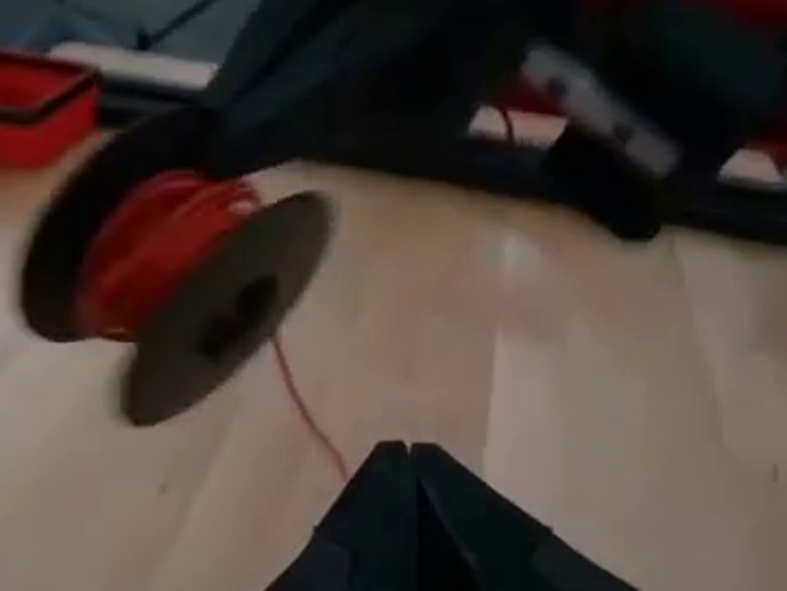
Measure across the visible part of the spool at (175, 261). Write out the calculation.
Actual size ≈ 5.9 cm
Endpoints: (77, 170), (262, 343)
Size in pixels = √((262 - 77)² + (343 - 170)²) = 253 px
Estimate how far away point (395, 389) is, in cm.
39.2
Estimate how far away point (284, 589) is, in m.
0.064
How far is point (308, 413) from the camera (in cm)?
37.3
